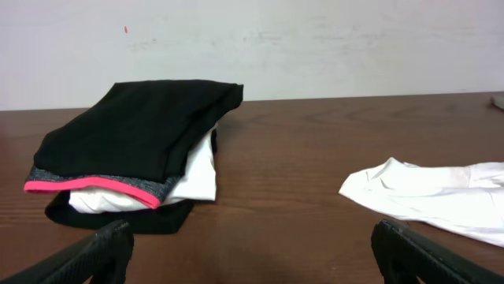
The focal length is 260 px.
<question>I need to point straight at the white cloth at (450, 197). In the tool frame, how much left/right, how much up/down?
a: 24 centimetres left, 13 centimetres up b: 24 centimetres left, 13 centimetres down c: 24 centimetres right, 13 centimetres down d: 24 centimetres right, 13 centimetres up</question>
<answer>c</answer>
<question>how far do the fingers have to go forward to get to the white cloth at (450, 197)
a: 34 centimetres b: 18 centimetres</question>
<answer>b</answer>
